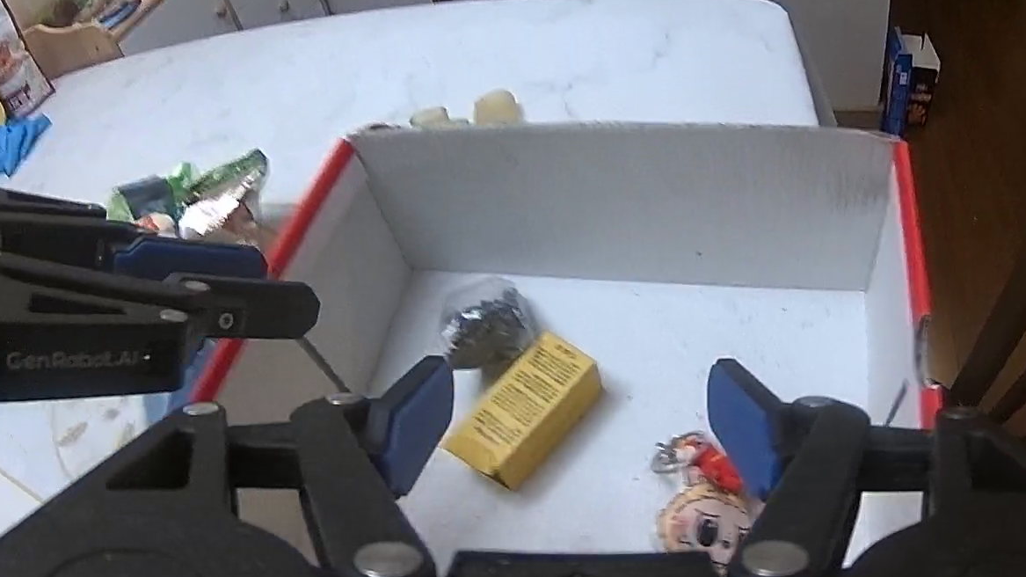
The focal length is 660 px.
width across the yellow tissue box at (551, 386): 4.0 cm
distance the yellow tissue box at (551, 386) to the plush face charm at (708, 521): 9.5 cm
sensor-to-yellow tissue box at (551, 386) distance: 29.2 cm
the plush face charm at (708, 521) camera range: 23.4 cm
